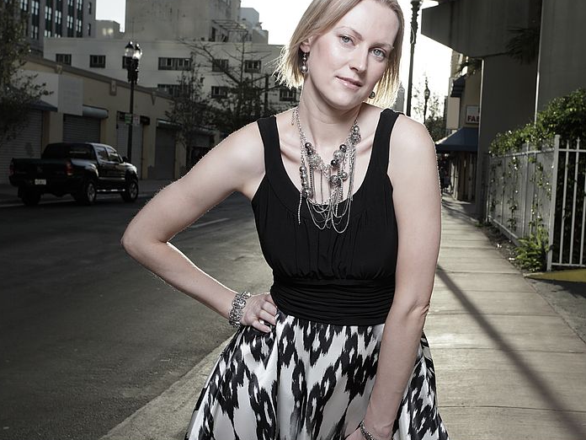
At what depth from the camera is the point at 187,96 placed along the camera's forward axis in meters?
50.2

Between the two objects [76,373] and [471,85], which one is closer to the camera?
[76,373]

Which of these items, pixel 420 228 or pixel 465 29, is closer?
pixel 420 228

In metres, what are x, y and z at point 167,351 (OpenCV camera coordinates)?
(-1.01, 1.06, 6.81)

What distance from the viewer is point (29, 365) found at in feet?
20.2

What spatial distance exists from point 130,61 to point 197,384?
30287 mm

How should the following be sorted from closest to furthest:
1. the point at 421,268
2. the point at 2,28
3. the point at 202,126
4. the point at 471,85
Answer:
1. the point at 421,268
2. the point at 2,28
3. the point at 471,85
4. the point at 202,126

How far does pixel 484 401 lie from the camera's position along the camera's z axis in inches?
205

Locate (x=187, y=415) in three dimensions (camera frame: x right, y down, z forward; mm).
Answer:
(-621, 1152, 4960)

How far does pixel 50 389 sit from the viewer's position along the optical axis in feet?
18.1

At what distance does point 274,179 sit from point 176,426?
3.15m

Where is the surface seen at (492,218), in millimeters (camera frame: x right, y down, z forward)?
(4788, -31, 20076)

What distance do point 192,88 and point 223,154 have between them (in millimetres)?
50156

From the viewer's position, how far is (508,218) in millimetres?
15714

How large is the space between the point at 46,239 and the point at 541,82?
960 cm

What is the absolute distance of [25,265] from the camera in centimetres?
1122

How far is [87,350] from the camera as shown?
6705mm

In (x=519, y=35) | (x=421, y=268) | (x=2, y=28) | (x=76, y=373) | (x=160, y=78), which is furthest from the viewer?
(x=160, y=78)

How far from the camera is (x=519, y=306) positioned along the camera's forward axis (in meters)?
8.90

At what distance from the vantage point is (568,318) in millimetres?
8331

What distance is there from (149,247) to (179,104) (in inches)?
1963

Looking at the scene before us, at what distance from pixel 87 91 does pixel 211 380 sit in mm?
40137

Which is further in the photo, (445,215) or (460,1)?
(445,215)
